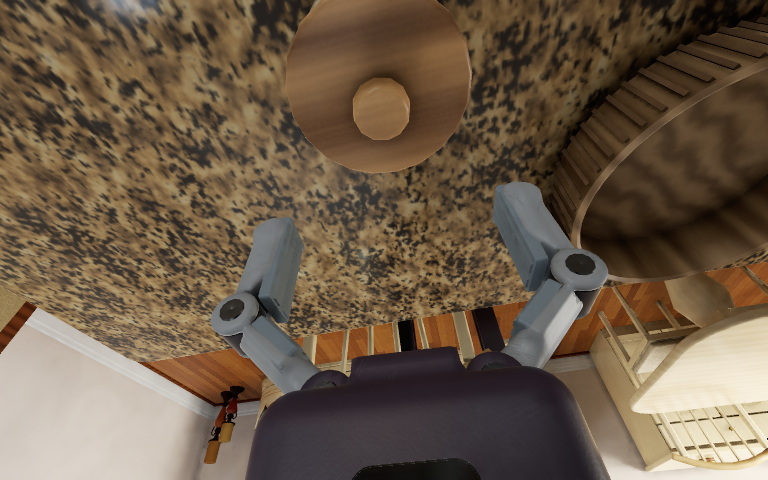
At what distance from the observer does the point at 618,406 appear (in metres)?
2.54

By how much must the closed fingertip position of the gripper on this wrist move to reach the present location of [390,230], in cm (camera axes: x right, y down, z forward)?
(0.5, -0.4, 32.8)

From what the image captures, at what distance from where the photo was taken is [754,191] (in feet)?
1.33

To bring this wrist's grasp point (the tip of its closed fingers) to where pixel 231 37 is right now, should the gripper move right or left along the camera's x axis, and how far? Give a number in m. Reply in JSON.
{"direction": "left", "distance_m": 0.131}

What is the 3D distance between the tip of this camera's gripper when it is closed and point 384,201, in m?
0.29

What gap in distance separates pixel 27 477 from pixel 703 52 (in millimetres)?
3021

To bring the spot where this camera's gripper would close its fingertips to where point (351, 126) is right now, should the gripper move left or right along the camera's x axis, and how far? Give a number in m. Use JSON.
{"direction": "left", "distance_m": 0.024}

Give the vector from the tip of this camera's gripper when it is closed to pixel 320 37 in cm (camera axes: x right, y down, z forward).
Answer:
(-3.6, -9.5, 5.1)

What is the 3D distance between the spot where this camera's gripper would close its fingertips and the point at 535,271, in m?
0.05

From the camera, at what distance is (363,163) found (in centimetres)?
22.4

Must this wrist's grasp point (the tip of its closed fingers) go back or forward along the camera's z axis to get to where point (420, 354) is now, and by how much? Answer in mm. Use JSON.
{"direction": "back", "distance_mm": 55}

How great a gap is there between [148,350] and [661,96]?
842 millimetres

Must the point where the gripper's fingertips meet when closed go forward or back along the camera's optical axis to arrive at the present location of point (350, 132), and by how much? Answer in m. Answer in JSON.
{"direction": "forward", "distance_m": 0.088}

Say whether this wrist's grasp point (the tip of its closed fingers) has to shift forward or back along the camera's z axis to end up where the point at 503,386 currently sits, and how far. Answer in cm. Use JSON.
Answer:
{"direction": "back", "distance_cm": 6.5}

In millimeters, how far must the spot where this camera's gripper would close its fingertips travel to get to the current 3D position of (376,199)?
293

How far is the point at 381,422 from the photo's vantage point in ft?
0.18

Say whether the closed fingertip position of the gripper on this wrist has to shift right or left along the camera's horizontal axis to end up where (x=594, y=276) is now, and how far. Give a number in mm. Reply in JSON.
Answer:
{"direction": "right", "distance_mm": 48}

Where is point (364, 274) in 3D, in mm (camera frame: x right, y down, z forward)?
(-30, 53, 511)

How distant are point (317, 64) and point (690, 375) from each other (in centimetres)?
183.2

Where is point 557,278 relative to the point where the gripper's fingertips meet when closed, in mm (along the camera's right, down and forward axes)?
(40, 18, -36)
